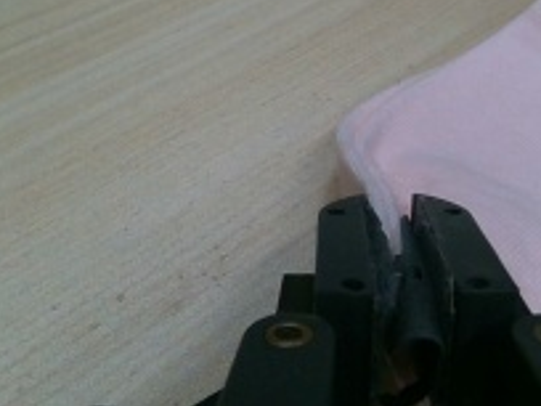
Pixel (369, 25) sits 6.1 inches from the camera.
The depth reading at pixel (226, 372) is 4.1 inches.
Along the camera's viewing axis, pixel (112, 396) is 4.0 inches out.
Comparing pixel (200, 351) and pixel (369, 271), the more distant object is pixel (200, 351).
